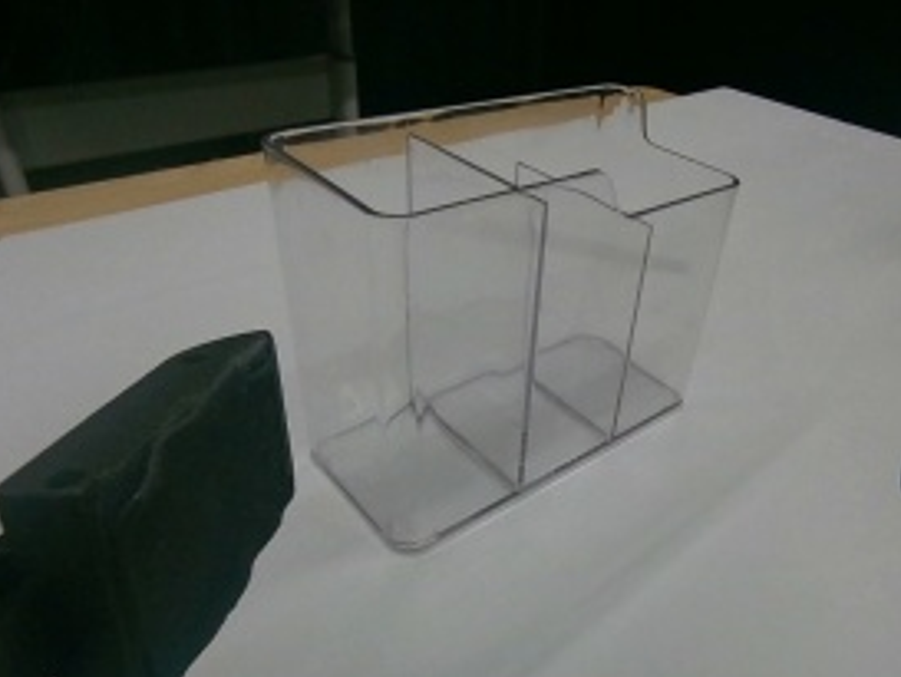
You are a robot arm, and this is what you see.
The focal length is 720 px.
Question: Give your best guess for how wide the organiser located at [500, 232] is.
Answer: The organiser located at [500, 232]: about 5.1 inches.

